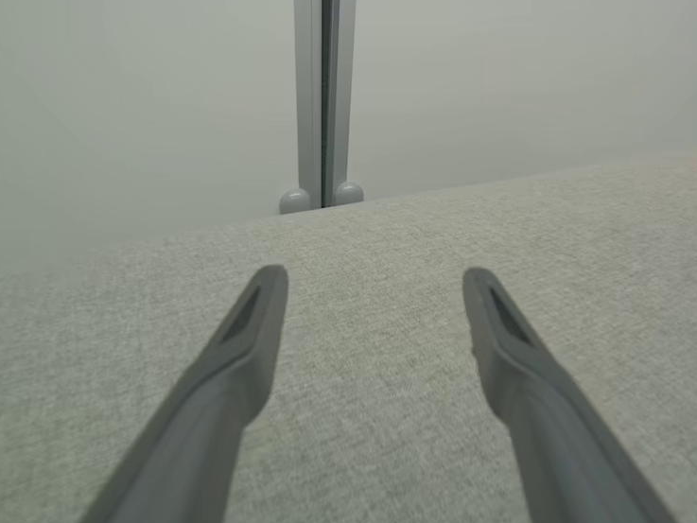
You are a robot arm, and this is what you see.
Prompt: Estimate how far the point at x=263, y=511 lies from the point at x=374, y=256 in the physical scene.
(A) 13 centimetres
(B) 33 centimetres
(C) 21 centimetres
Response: A

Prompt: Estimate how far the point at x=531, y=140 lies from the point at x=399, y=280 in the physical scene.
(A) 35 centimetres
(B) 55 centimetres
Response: B

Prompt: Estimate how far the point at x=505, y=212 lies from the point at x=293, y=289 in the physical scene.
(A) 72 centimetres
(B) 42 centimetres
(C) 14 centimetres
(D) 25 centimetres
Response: C

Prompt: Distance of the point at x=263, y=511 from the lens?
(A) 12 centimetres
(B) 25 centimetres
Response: A

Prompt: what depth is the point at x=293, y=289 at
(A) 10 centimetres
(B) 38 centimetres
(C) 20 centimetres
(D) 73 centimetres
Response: C

